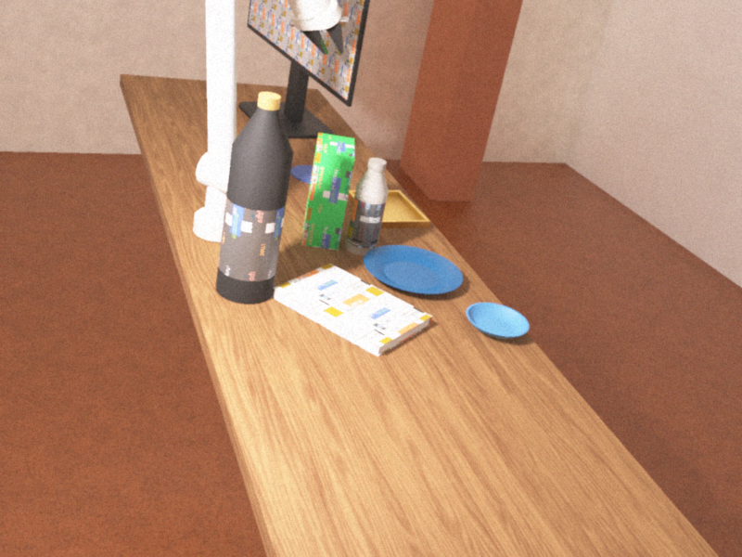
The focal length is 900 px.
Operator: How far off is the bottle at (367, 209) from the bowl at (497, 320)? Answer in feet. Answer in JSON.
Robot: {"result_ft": 1.0}
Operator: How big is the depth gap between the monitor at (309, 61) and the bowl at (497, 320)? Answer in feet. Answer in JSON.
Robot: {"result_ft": 1.7}
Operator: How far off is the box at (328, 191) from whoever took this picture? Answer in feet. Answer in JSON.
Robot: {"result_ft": 5.0}
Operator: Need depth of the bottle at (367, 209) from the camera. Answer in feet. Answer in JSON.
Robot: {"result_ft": 5.0}
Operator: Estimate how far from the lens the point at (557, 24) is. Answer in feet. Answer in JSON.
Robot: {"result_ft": 14.9}
